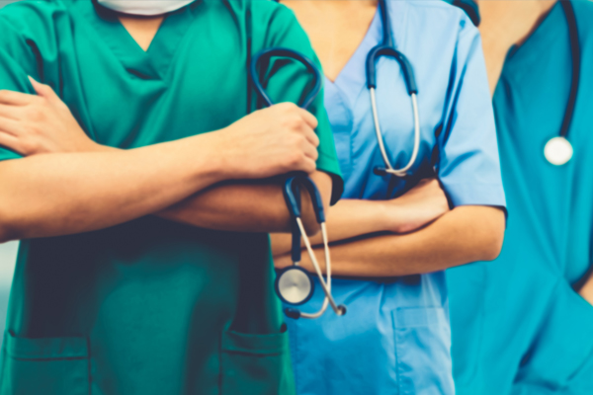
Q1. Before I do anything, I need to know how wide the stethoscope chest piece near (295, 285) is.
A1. ~4.5 centimetres

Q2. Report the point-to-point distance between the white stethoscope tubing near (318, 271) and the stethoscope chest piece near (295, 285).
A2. ~4.7 centimetres

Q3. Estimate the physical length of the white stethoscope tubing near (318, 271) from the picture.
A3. ~11.7 centimetres

